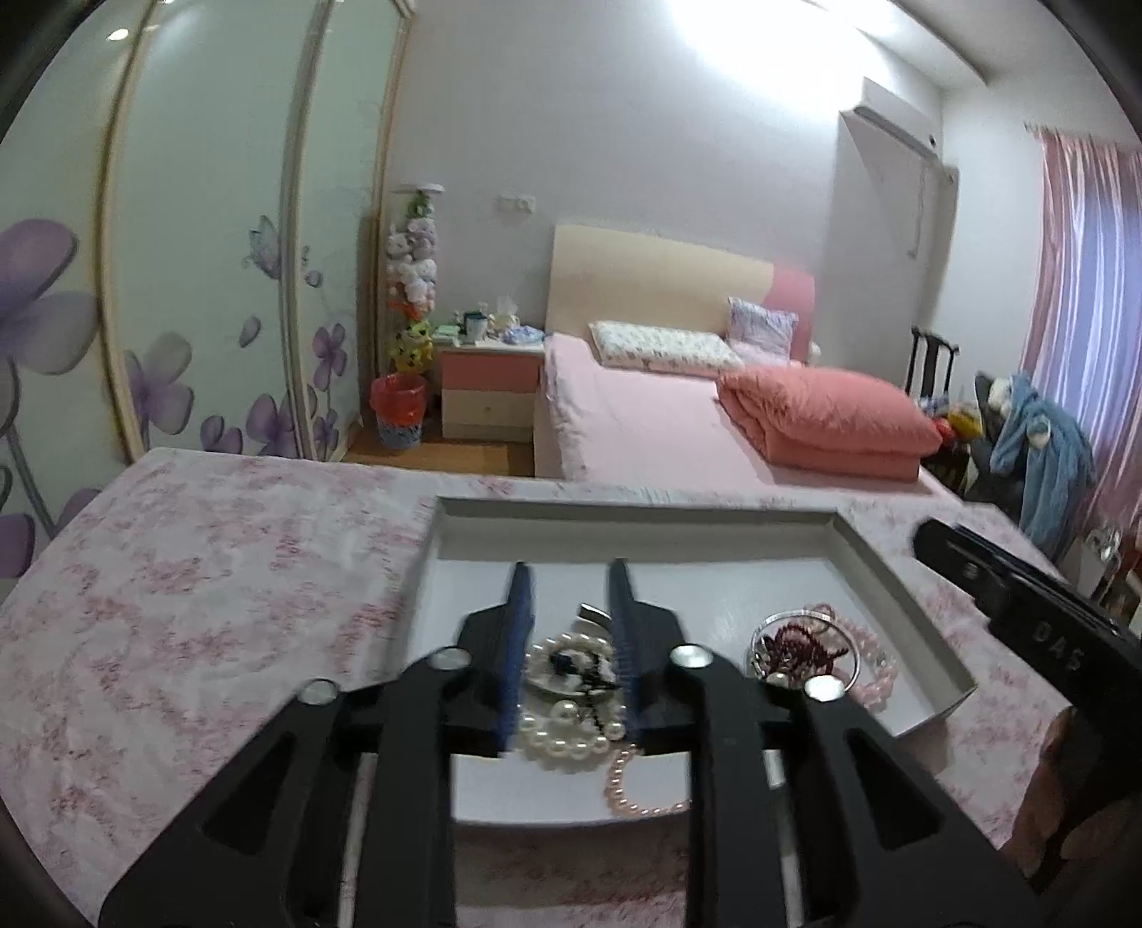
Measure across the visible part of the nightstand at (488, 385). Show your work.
True size ≈ 46.3 cm
Opposite edges: (486, 440), (490, 340)
Size in the image = √((490 - 486)² + (440 - 340)²) = 100 px
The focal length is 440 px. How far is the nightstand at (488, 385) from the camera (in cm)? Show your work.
Depth = focal length · true size / size in the image = 440 · 46.3 / 100 = 203.7 cm
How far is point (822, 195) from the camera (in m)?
1.88
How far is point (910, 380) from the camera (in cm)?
200.2
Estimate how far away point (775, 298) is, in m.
2.09
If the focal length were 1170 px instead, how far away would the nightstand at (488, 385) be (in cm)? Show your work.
Depth = focal length · true size / size in the image = 1170 · 46.3 / 100 = 541.7 cm
